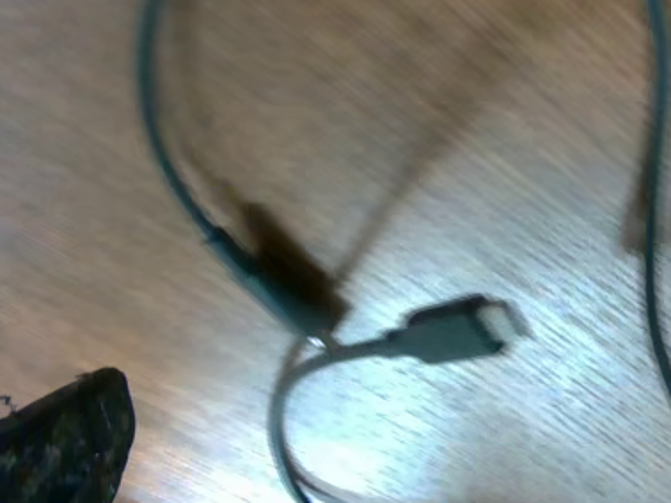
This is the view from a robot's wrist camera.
my fingertips and the plug located at [460, 329]: how far apart in m? Leave out the unit.
=> 0.073
